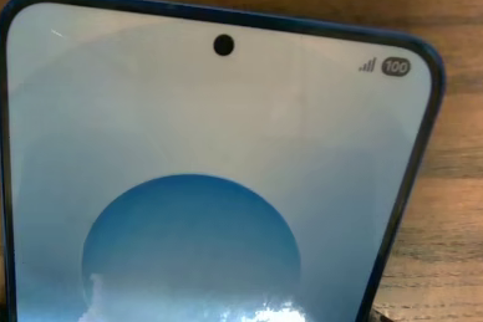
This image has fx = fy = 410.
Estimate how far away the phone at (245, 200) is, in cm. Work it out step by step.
Physical size ≈ 8.0 cm
Opposite edges: (1, 200), (407, 200)
Size in pixels = 407 - 1 = 406 px
Distance = focal length · physical size / size in pixels = 410 · 8.0 / 406 = 8.1 cm
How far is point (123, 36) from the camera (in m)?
0.068
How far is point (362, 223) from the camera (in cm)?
8.0
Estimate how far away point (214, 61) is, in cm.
6.9
